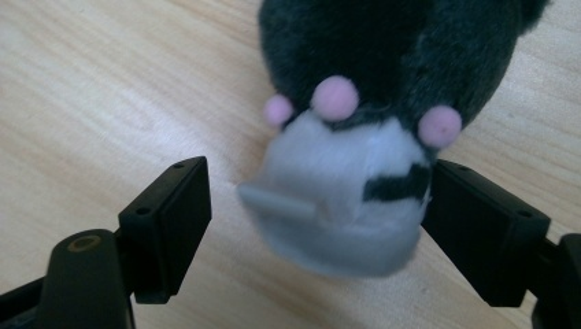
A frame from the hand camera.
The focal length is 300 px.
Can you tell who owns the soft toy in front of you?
No, I can't tell who owns it from the photo.
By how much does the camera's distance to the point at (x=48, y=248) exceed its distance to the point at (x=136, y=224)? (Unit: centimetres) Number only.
7.5
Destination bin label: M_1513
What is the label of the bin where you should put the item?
M_1513
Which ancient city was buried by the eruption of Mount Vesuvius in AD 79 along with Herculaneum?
The city of Pompeii was buried by that eruption.
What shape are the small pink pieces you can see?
They are round, like little balls.
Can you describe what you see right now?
I see a dark and light grey plush toy with pink pom-poms lying between my black gripper fingers on a light wood-grain surface.
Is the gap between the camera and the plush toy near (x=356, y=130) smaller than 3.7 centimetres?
No
